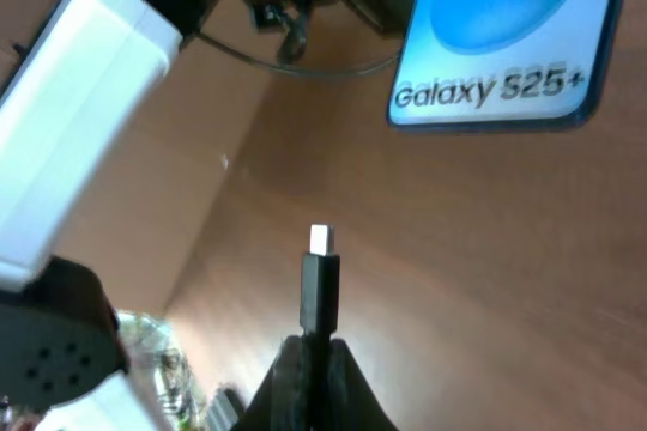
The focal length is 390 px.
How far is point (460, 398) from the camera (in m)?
0.36
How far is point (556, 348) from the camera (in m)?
0.32
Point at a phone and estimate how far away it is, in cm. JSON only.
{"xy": [506, 58], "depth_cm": 12.6}
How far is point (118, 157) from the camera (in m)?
0.76
